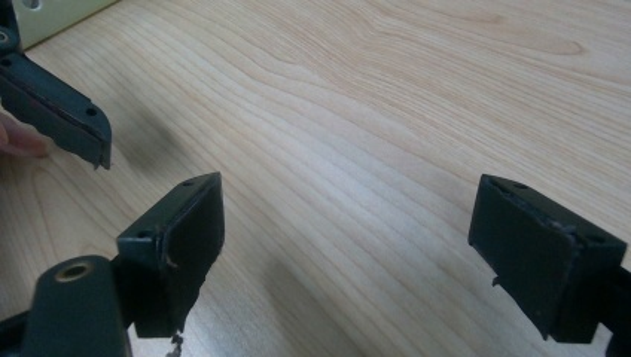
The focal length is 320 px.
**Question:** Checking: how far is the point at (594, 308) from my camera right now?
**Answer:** Around 6.5 centimetres.

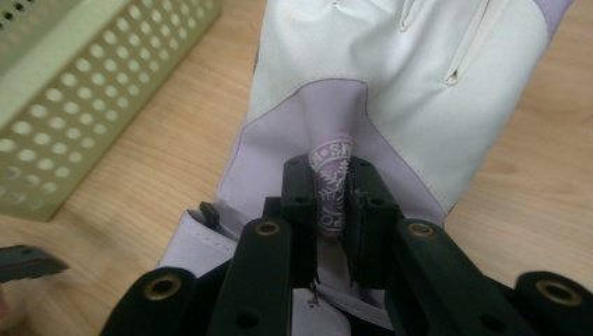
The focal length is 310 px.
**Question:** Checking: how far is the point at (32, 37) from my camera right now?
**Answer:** Around 34.8 centimetres.

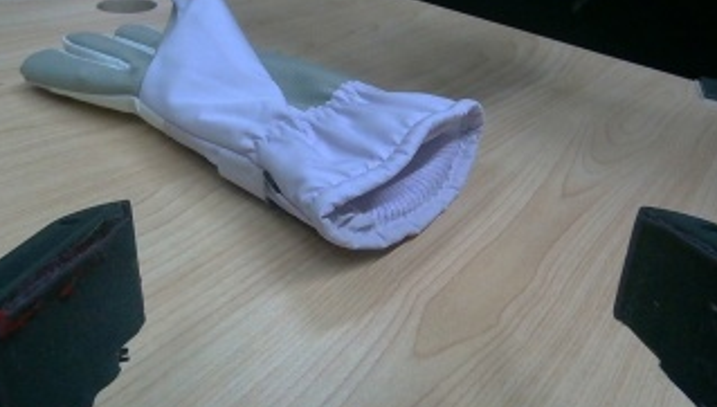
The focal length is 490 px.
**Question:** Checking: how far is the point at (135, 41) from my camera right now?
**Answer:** Around 29.0 centimetres.

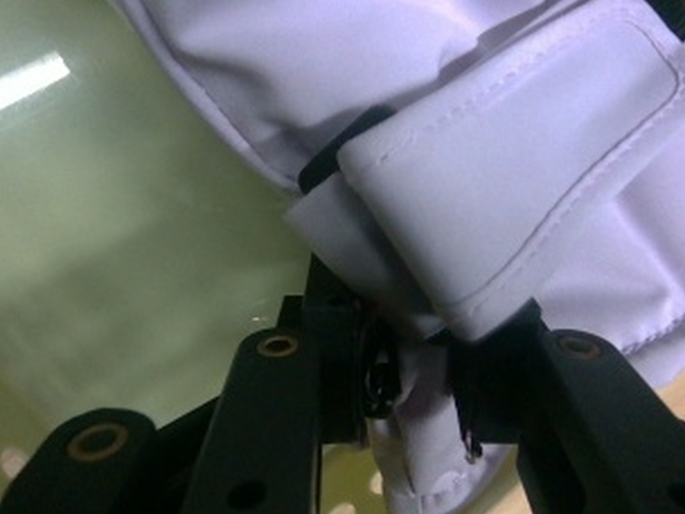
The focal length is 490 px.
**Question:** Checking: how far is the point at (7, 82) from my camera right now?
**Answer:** Around 12.0 centimetres.

